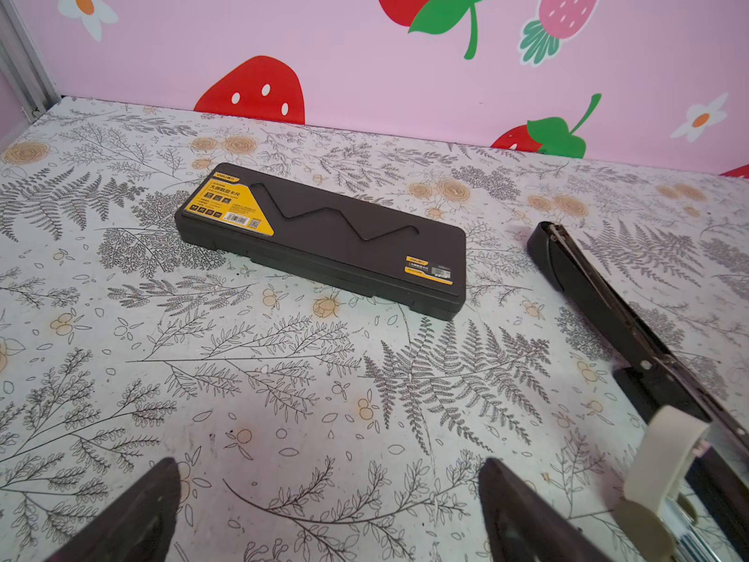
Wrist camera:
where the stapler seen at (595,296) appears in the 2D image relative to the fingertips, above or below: Above.
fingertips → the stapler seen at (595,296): 279mm.
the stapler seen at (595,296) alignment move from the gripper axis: 222mm right, 30mm down.
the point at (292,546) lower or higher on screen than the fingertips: Lower.
